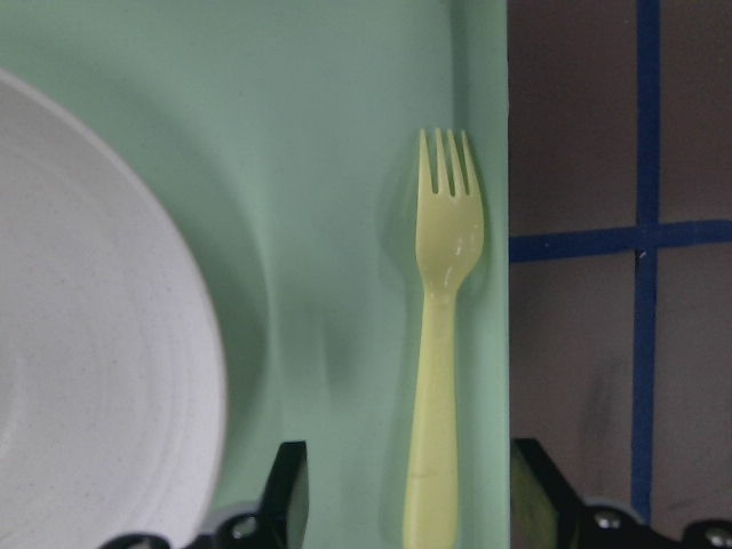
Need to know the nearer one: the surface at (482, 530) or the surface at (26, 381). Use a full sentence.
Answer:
From the camera's viewpoint, the closer of the surface at (482, 530) and the surface at (26, 381) is the surface at (26, 381).
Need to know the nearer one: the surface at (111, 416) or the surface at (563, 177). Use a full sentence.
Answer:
From the camera's viewpoint, the closer of the surface at (111, 416) and the surface at (563, 177) is the surface at (111, 416).
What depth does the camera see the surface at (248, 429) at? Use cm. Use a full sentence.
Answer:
Looking through the camera, the surface at (248, 429) is about 18.3 centimetres away.
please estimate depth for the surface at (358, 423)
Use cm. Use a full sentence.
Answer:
The surface at (358, 423) has a depth from the camera of 19.1 centimetres.
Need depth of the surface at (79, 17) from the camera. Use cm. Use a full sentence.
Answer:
Measured from the camera, the surface at (79, 17) is 16.0 centimetres away.
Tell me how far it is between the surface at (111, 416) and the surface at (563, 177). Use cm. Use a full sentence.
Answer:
Going straight from the surface at (111, 416) to the surface at (563, 177) covers 17.9 centimetres.
